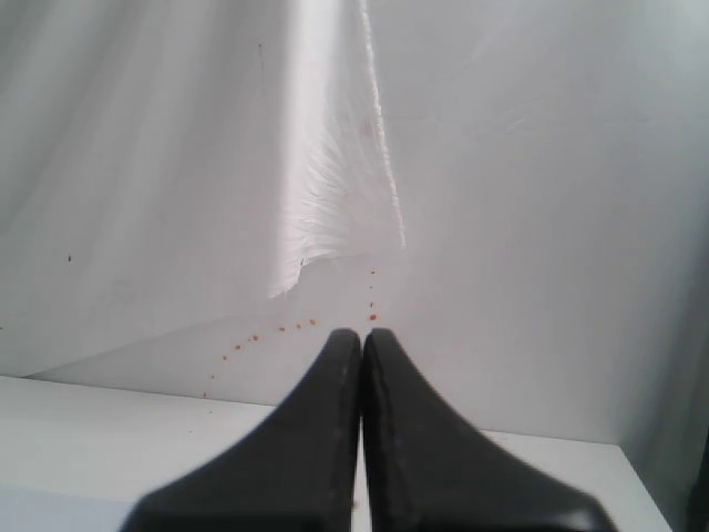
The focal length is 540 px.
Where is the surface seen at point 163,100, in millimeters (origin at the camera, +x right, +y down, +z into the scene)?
(-230, -172, 663)

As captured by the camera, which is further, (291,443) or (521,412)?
(521,412)

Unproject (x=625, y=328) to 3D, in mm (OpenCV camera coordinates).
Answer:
(333, 105, 676)

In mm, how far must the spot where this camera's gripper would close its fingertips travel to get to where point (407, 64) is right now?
567

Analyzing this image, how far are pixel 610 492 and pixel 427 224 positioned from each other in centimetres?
36.4

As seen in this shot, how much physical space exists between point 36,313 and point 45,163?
0.683ft

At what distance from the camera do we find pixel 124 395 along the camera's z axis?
74.9 centimetres

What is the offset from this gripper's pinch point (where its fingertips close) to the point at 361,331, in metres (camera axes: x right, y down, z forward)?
(0.009, 0.083, 0.595)

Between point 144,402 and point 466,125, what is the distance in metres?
0.548

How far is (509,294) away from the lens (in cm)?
68.1

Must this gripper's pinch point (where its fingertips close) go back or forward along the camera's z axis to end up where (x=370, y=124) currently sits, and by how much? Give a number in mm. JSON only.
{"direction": "forward", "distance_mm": 530}

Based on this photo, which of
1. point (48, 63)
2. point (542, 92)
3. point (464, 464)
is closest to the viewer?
point (464, 464)

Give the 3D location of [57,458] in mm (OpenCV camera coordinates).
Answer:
(-323, 235, 601)

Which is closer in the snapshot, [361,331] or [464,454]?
[464,454]

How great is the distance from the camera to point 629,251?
0.653m

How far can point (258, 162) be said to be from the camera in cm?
66.6

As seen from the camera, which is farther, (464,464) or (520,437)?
(520,437)

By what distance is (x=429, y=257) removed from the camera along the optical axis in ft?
2.231

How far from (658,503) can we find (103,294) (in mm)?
783

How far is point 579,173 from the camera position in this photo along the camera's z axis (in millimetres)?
637

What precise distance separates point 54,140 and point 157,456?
40.5cm

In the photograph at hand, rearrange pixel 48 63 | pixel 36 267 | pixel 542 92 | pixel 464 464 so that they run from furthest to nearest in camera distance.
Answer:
pixel 36 267 > pixel 48 63 > pixel 542 92 > pixel 464 464

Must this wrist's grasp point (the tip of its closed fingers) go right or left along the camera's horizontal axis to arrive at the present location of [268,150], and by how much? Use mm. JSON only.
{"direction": "left", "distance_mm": 104}

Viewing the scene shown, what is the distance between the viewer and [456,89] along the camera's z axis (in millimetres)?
631

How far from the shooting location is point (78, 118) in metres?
0.681

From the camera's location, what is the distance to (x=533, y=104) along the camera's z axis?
0.625m

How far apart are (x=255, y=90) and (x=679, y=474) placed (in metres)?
0.724
